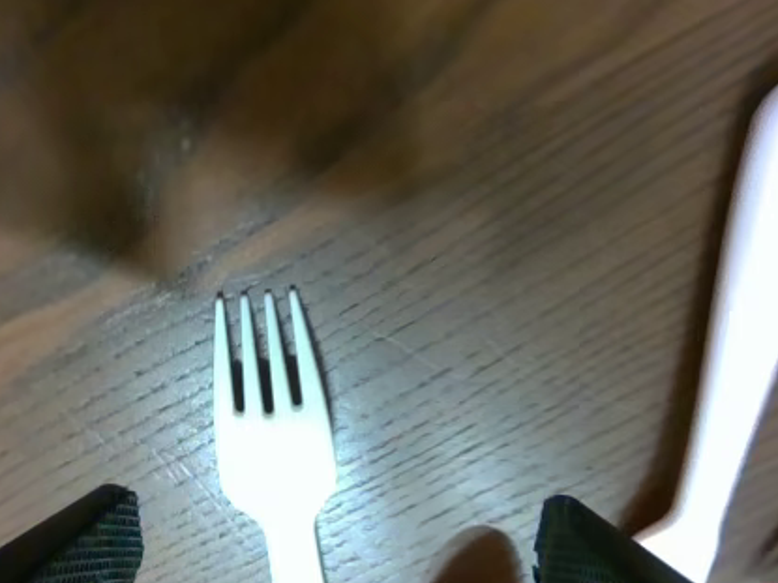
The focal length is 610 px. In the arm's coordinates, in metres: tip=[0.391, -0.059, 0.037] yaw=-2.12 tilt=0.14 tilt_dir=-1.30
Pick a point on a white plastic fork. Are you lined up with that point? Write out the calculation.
White plastic fork: at (274, 441)
Going straight down, the gripper lands at: (315, 402)
Offset right in the picture ≈ -0.010 m
Offset up in the picture ≈ -0.011 m
Picture right, in the arm's axes = (cos(yaw), sin(yaw)) = (cos(-2.12), sin(-2.12)) = (-0.522, -0.853)
Picture up, in the arm's axes = (-sin(yaw), cos(yaw)) = (0.853, -0.522)
Move = offset right · picture right + offset up · picture up = -0.010 · (-0.522, -0.853) + (-0.011) · (0.853, -0.522) = (-0.004, 0.014) m
Target = tip + move = (0.391, -0.059) + (-0.004, 0.014) = (0.387, -0.045) m
Length of the move = √((-0.004)² + 0.014²) = 0.015 m
Lined up (within 0.02 m)? 0.015 < 0.02, so yes
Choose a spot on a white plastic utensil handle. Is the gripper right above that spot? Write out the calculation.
White plastic utensil handle: at (762, 319)
Going straight down, the gripper lands at: (315, 402)
Offset right in the picture ≈ 0.101 m
Offset up in the picture ≈ 0.019 m
Picture right, in the arm's axes = (cos(yaw), sin(yaw)) = (cos(-2.12), sin(-2.12)) = (-0.522, -0.853)
Picture up, in the arm's axes = (-sin(yaw), cos(yaw)) = (0.853, -0.522)
Move = offset right · picture right + offset up · picture up = 0.101 · (-0.522, -0.853) + 0.019 · (0.853, -0.522) = (-0.037, -0.096) m
Target = tip + move = (0.391, -0.059) + (-0.037, -0.096) = (0.354, -0.155) m
Length of the move = √((-0.037)² + (-0.096)²) = 0.103 m
Lined up (within 0.02 m)? 0.103 ≥ 0.02, so no
